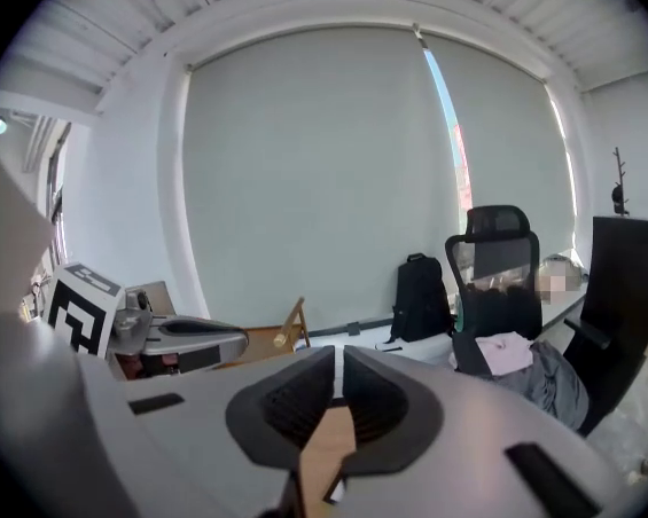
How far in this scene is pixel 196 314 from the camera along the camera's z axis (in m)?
1.008

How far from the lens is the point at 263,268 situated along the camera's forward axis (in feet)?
3.386

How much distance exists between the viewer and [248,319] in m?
1.085

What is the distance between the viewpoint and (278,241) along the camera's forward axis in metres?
1.003

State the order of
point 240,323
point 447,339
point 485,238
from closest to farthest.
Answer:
1. point 485,238
2. point 447,339
3. point 240,323

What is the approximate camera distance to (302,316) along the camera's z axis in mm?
831

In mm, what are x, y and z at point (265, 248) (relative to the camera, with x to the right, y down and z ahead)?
(-348, -65, 1012)

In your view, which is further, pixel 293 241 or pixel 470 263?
pixel 293 241

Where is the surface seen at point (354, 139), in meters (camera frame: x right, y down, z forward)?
(0.168, -0.694, 0.879)

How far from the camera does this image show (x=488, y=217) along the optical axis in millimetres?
648

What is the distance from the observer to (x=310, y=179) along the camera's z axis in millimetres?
938

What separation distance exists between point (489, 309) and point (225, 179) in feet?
5.316

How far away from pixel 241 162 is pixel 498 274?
5.088ft

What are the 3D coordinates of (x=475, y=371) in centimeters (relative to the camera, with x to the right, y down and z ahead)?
(41.6, 31.6, 32.6)

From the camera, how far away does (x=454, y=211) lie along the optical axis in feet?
3.057

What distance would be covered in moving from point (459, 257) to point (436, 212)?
0.356 meters

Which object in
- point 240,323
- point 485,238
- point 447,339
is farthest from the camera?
point 240,323

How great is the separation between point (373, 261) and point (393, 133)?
0.795 metres

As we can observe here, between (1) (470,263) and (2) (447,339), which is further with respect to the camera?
(2) (447,339)

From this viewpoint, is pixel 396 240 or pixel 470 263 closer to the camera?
pixel 470 263

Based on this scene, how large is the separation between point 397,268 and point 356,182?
1.892 feet

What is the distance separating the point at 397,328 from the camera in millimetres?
917

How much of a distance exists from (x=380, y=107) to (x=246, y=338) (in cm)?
127.1
